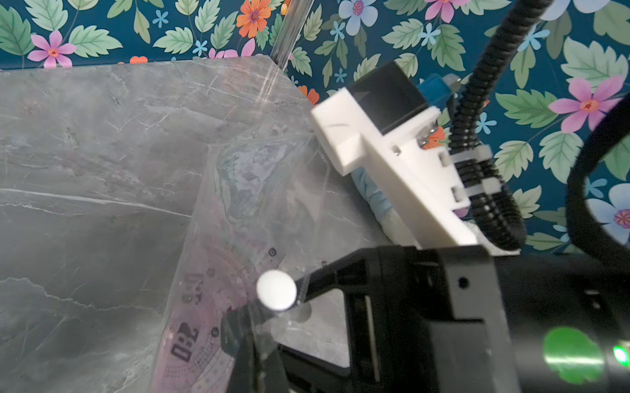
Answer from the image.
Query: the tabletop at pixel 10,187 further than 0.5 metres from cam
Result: no
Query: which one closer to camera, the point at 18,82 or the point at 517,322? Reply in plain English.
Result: The closer one is the point at 517,322.
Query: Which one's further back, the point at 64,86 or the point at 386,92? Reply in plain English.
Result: I think the point at 64,86.
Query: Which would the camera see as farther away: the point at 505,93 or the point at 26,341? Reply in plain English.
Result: The point at 505,93 is farther.
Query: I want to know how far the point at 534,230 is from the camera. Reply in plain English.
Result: The point at 534,230 sits about 0.553 metres away.
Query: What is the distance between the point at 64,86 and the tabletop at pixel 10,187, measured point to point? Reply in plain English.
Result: Roughly 0.171 metres.
